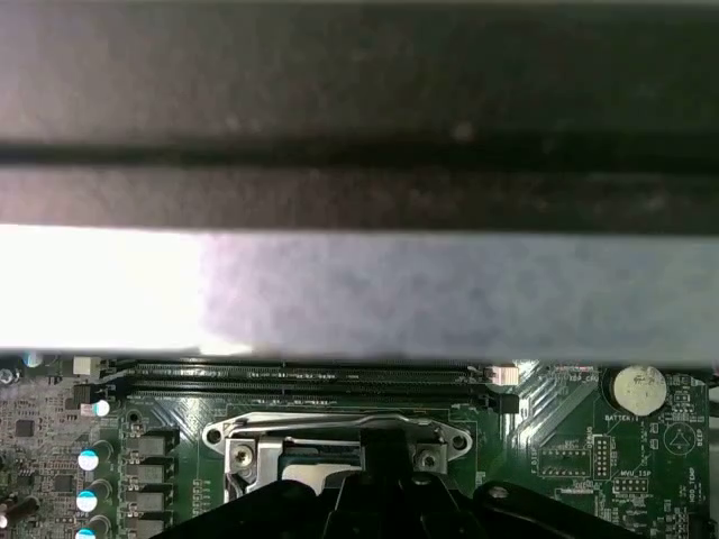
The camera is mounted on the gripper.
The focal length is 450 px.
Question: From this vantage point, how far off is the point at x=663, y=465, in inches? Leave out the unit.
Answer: 6.6

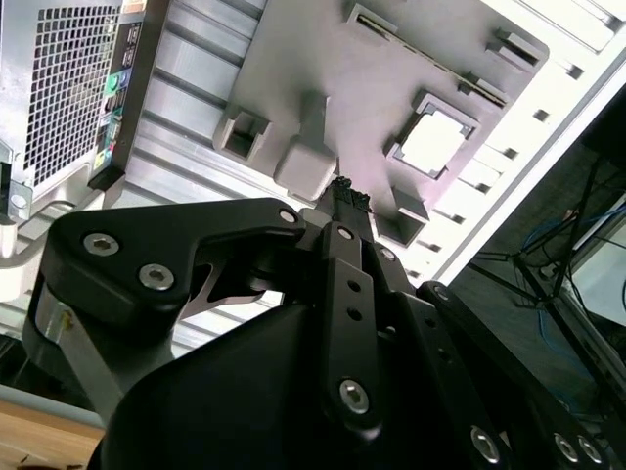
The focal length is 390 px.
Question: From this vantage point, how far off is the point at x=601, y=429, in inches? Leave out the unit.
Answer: 73.1

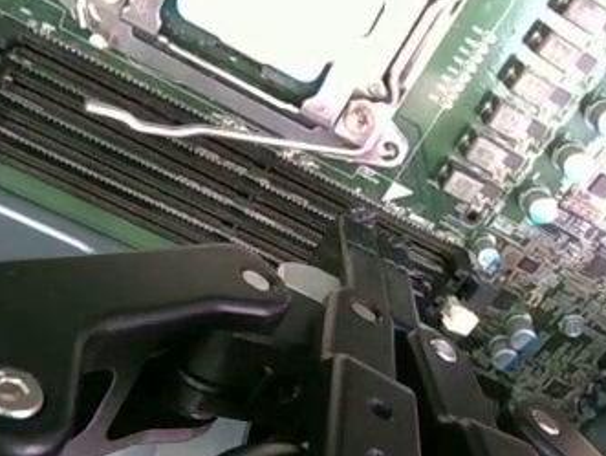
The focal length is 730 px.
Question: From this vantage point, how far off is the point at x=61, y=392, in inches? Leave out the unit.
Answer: 2.9

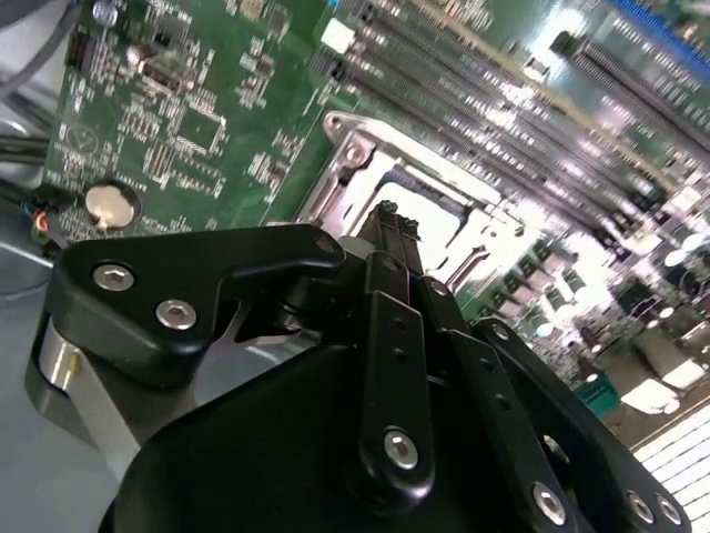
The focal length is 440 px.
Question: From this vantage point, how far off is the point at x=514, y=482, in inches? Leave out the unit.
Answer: 2.6

